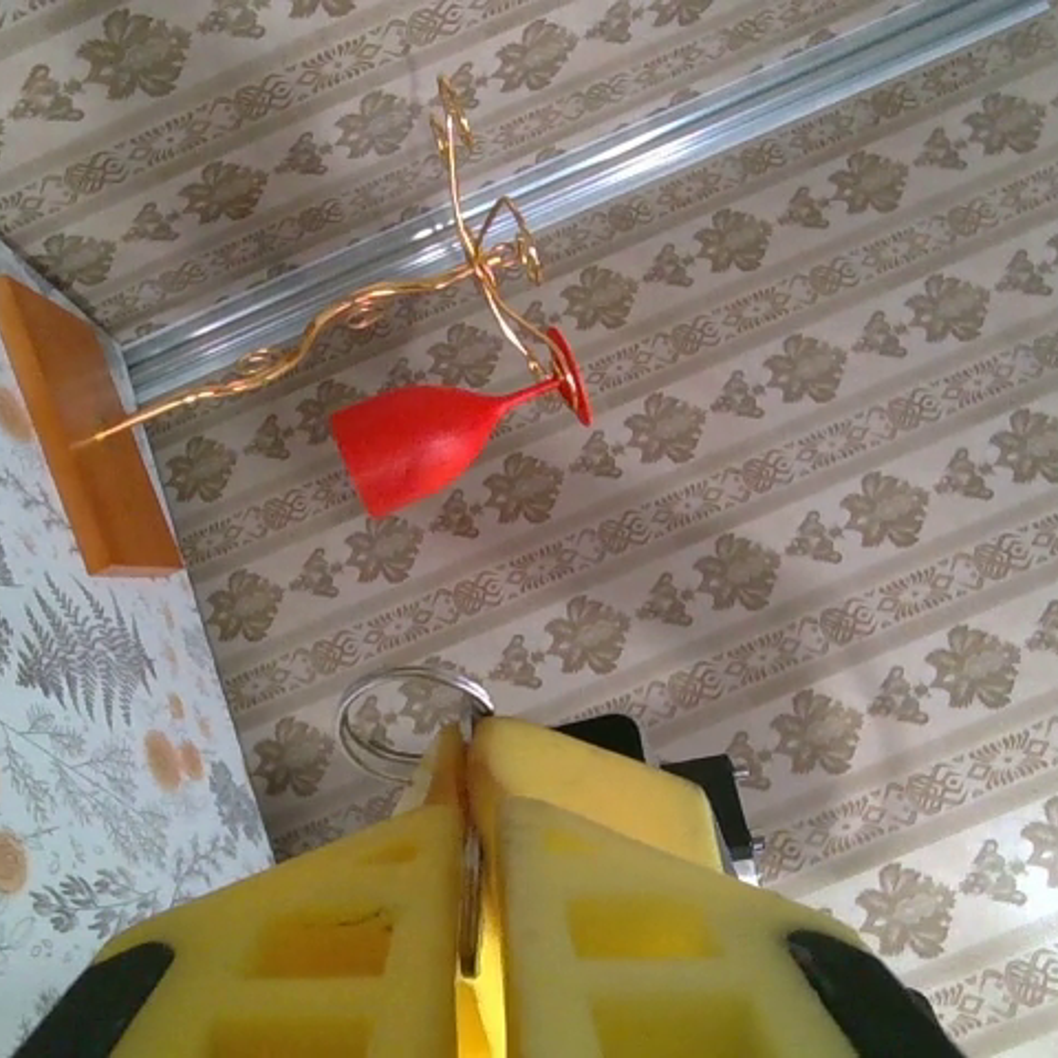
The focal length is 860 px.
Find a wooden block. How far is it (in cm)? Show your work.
Location: (84, 452)
Edges: (34, 291), (137, 575)
Span in pixels = sqrt((137 - 34)^2 + (575 - 291)^2) = 302 px
Physical span ≈ 21.5 cm
Depth = focal length * physical span / span in pixels = 860 * 21.5 / 302 = 61.2 cm
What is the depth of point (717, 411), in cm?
75.2
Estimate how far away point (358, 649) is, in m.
0.740
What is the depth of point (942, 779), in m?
0.655
